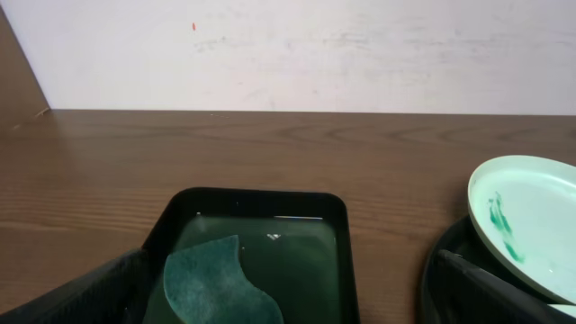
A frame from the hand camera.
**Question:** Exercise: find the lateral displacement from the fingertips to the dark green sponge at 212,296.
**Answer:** 6.8 cm left

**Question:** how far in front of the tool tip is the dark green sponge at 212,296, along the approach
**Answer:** 11.0 cm

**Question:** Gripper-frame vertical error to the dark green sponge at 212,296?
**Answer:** 14.9 cm down

